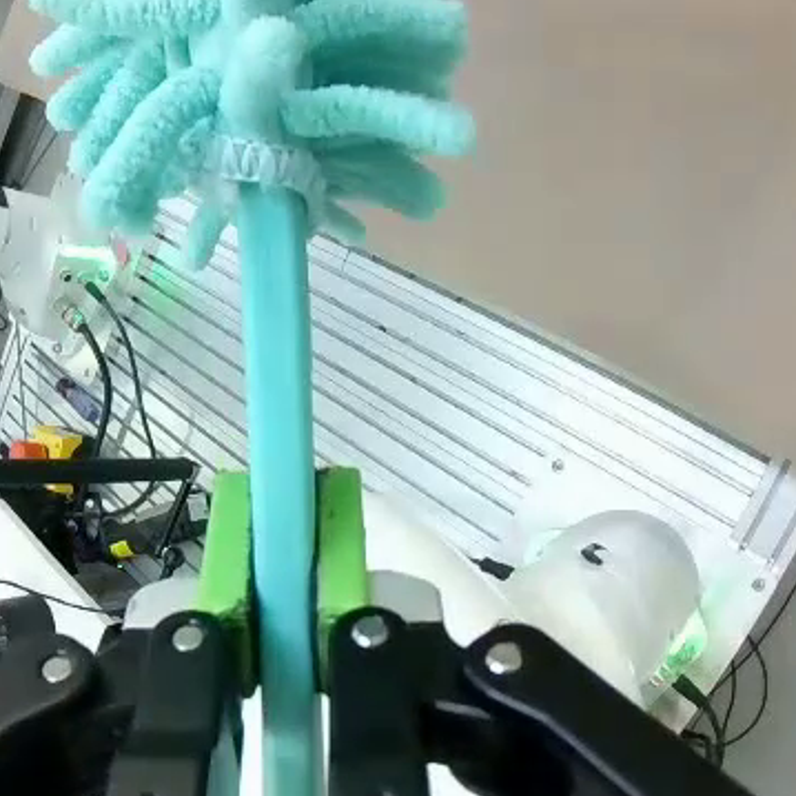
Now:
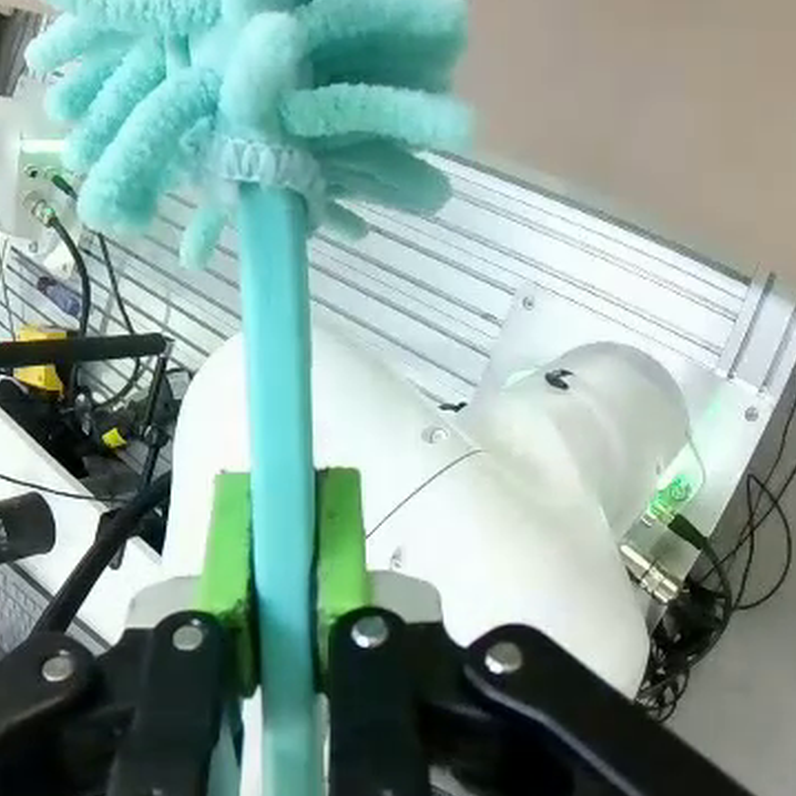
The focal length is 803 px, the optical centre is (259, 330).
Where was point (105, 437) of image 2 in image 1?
[112, 547]
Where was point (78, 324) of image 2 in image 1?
[95, 431]
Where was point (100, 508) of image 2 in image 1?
[106, 621]
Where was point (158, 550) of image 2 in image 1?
hidden
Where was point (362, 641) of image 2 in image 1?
on the gripper
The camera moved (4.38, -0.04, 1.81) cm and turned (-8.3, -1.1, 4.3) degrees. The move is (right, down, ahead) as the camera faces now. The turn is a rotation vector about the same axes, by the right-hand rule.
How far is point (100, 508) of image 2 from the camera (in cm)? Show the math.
Match in image 1: (106, 621)
Lens distortion: too large to triangulate
Depth ≈ 92.0 cm
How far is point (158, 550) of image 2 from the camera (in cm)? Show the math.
Match in image 1: hidden, so can't triangulate
Depth ≈ 87.8 cm
